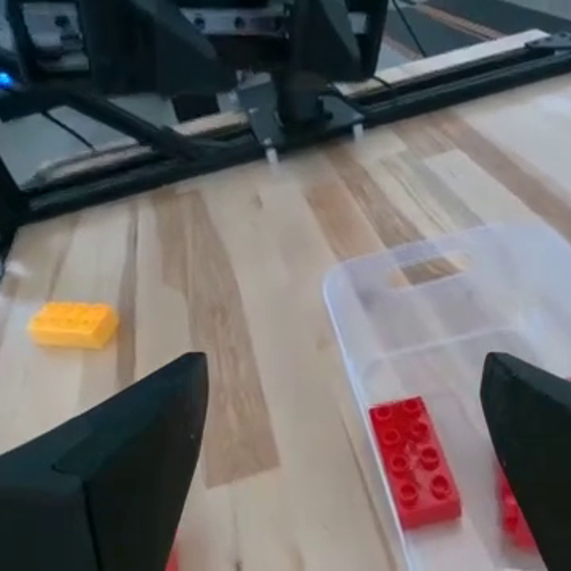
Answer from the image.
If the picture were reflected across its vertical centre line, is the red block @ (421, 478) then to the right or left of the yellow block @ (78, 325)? Left
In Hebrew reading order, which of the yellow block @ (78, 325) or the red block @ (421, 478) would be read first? The red block
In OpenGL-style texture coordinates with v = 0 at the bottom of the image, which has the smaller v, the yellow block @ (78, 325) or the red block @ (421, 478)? The red block
